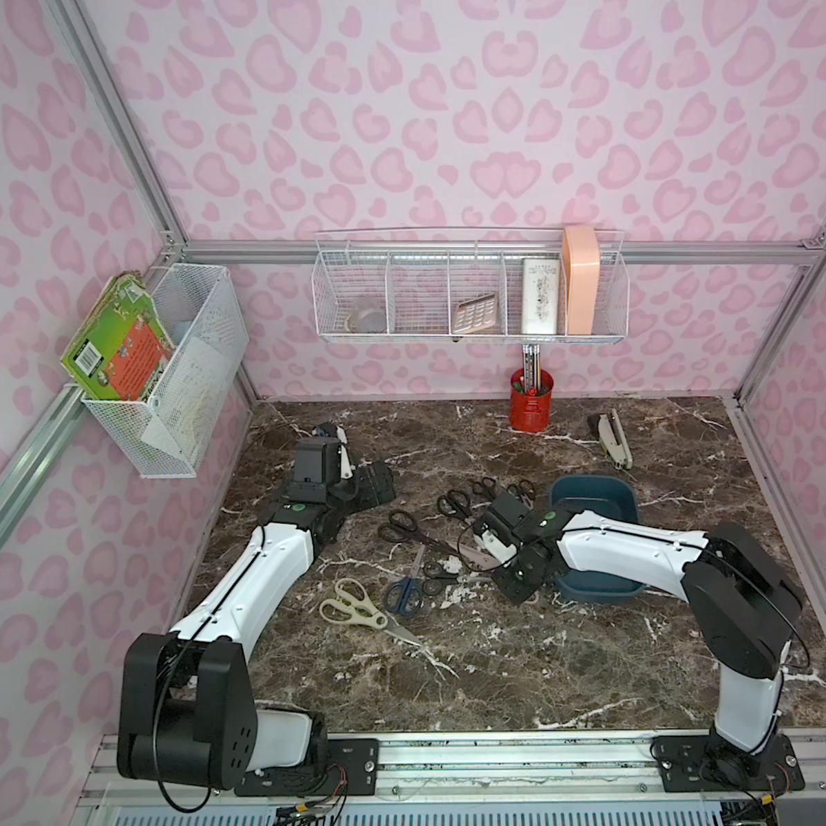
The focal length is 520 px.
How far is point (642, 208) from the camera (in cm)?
93.8
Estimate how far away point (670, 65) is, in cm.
77.6
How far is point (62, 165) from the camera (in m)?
0.714
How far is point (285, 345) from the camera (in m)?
1.164
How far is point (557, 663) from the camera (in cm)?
84.7
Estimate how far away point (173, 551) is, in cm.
97.2
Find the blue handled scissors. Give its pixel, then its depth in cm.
(405, 597), 91.1 cm
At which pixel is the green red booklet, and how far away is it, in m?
(120, 350), 0.732 m
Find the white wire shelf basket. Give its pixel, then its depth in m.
(520, 285), 0.955 m
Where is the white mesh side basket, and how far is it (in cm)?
(171, 433), 74.2 cm
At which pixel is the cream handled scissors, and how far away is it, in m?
(353, 607), 0.902 m
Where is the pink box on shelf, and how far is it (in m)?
(581, 241), 0.843 m
